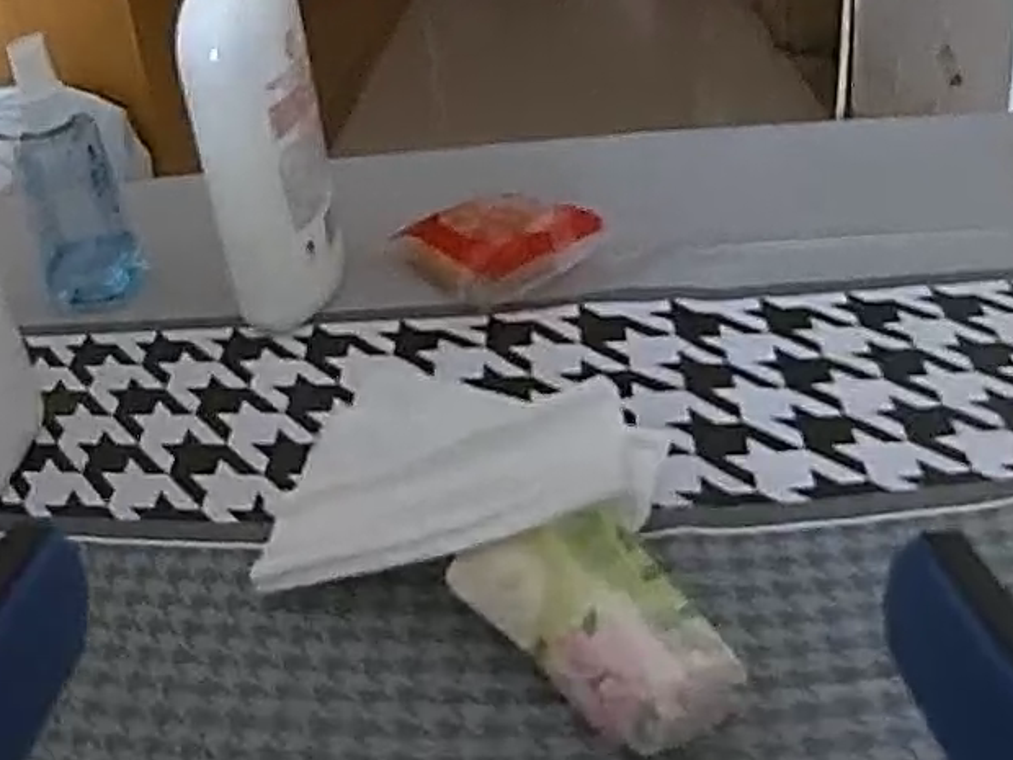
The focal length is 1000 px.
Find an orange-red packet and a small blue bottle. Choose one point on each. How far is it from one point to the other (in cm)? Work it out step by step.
Orange-red packet: at (500, 241), depth ≈ 40.5 cm
Small blue bottle: at (71, 205), depth ≈ 42.4 cm
Difference in the image plane ≈ 19.3 cm
Depth difference = 42.4 - 40.5 = 1.9 cm
Straight-line distance = √(difference in the image plane² + depth difference²) = √(19.3² + 1.9²) = 19.4 cm
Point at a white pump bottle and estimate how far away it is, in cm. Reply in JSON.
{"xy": [255, 156], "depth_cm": 37.2}
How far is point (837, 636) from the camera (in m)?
0.242
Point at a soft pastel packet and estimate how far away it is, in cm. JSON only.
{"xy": [615, 638], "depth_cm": 21.8}
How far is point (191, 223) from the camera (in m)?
0.510
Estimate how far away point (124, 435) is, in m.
0.357
